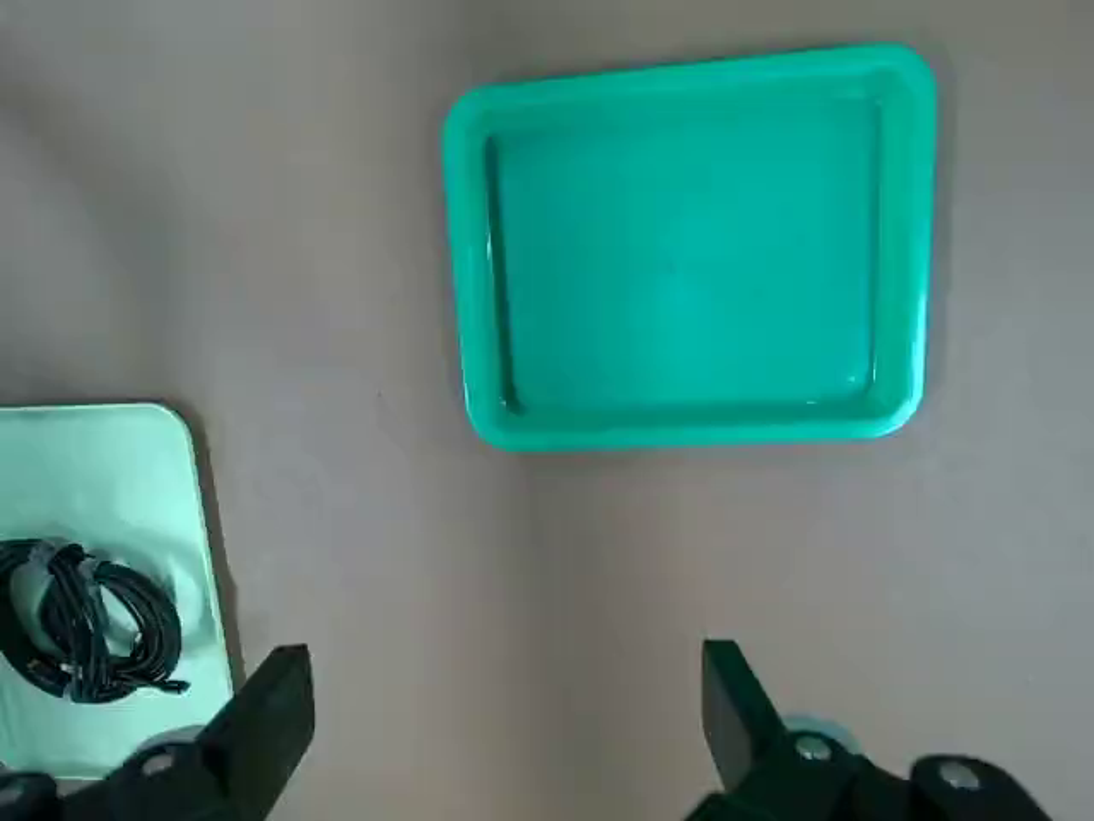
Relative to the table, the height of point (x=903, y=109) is 16 mm.
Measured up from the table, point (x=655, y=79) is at 17 mm.
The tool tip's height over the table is 379 mm.
